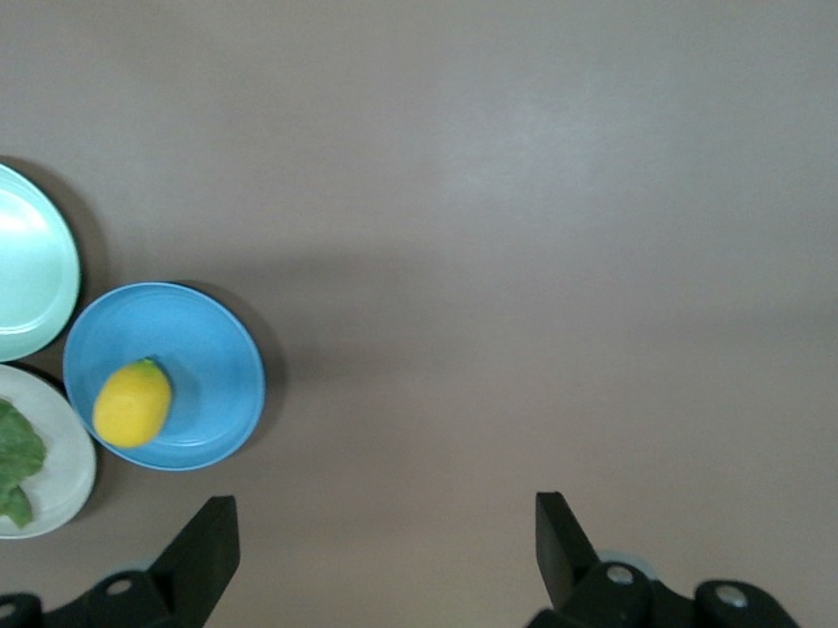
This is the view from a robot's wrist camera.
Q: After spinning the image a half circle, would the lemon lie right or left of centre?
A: Right.
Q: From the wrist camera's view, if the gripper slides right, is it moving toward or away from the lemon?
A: Away from.
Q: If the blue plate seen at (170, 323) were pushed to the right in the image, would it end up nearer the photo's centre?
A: Yes.
